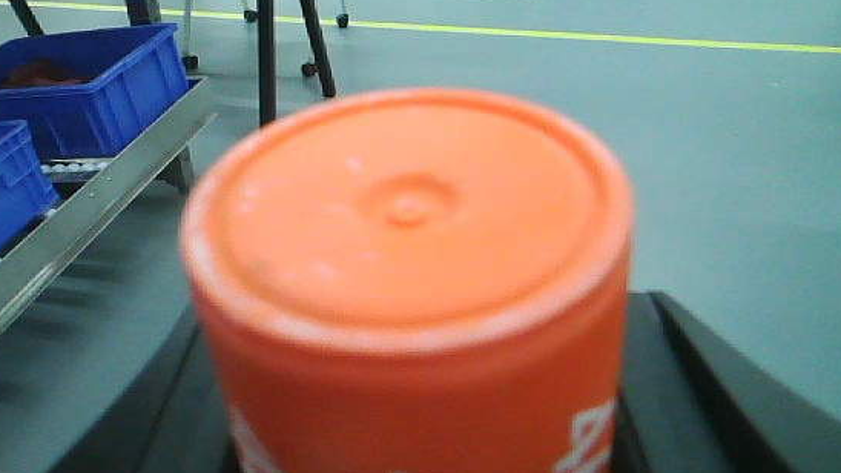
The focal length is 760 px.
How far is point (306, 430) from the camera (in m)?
0.07
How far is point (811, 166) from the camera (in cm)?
207.5
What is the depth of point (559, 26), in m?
3.05
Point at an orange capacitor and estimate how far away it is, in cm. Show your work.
Location: (413, 301)
Endpoints: (197, 310), (625, 310)
Apparent span = 625 - 197 = 428 px
True span: about 4.2 cm
Depth = focal length * true span / apparent span = 760 * 4.2 / 428 = 7.5 cm
